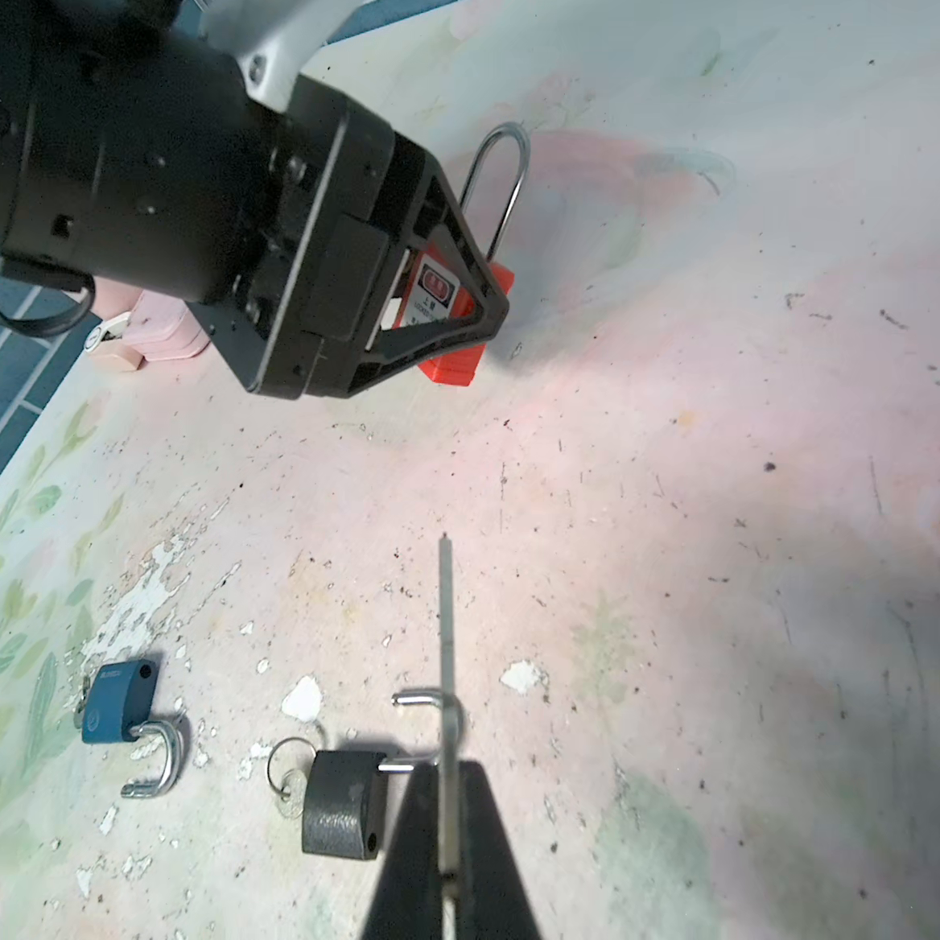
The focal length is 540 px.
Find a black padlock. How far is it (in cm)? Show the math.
Location: (344, 790)
Edges: (303, 798), (384, 808)
Apparent size = sqrt((384 - 303)^2 + (808 - 798)^2) = 82 px
Actual size: about 3.1 cm
Distance from the camera = focal length * actual size / apparent size = 540 * 3.1 / 82 = 20.4 cm
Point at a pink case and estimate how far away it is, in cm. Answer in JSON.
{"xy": [162, 334], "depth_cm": 40.1}
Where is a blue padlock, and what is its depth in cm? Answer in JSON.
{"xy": [119, 700], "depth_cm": 27.5}
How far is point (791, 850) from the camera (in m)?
0.139
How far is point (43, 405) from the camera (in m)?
0.599
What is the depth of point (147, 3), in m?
0.109
